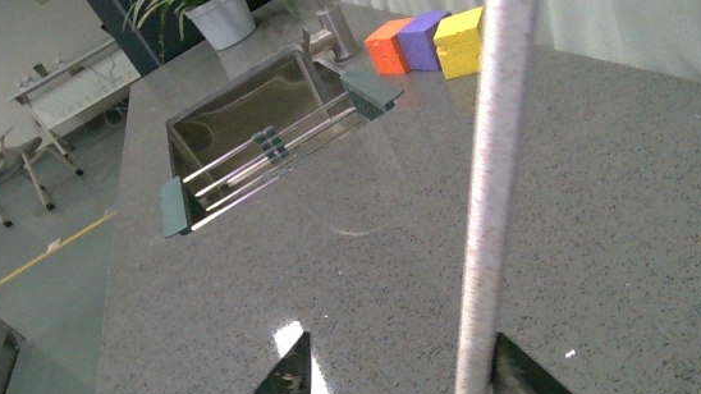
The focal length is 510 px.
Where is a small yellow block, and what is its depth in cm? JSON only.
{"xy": [456, 39], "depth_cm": 63.7}
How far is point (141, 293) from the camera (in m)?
0.61
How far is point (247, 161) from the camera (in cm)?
83.3
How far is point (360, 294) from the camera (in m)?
0.44
